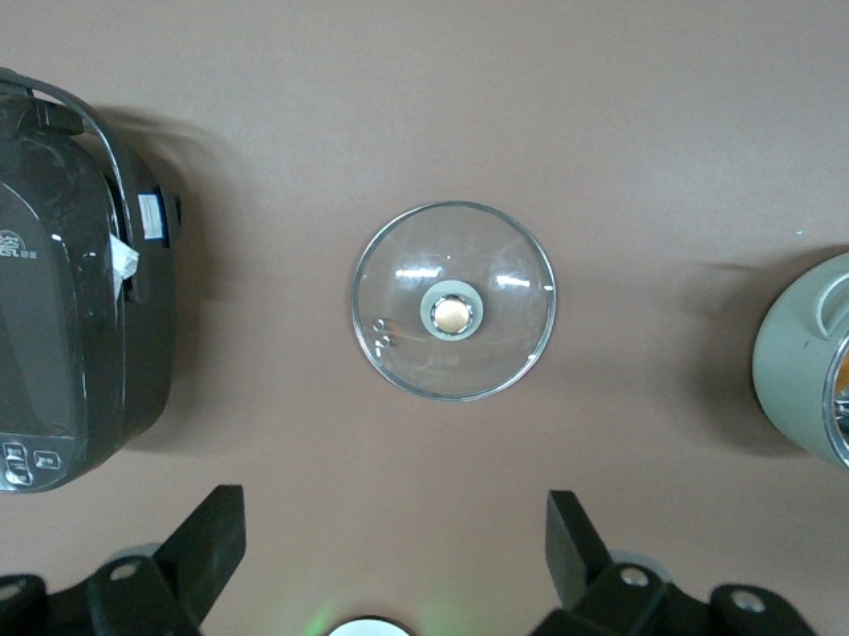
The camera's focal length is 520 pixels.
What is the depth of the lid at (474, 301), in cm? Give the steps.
True size ≈ 24.4 cm
Edges: (350, 301), (556, 301)
Apparent size = 556 - 350 = 206 px
Depth = focal length × true size / apparent size = 520 × 24.4 / 206 = 61.6 cm
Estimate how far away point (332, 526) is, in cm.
68.5
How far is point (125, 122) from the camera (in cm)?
58.0
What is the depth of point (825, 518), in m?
0.656
